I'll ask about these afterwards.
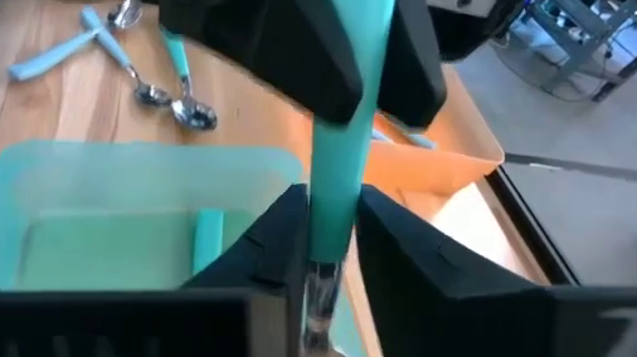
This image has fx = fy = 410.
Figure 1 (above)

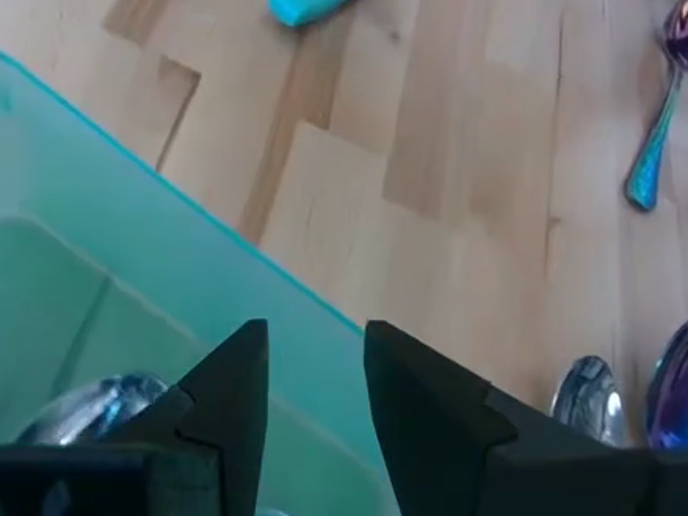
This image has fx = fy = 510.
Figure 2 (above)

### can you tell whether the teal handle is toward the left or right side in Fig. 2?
Right

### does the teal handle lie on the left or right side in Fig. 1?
Left

